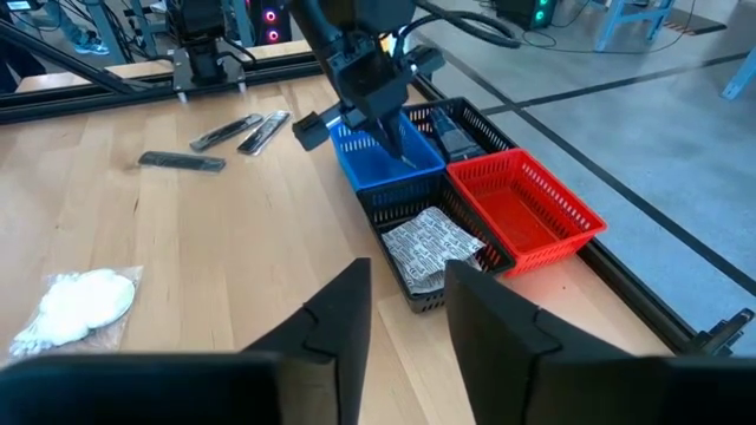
Looking down the gripper's axis, how far ahead of the tips is the blue bin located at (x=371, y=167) in m? Around 0.440 m.
Where is the blue bin left-right relative to the gripper fingers, and how far in m? 0.017 m to the left.
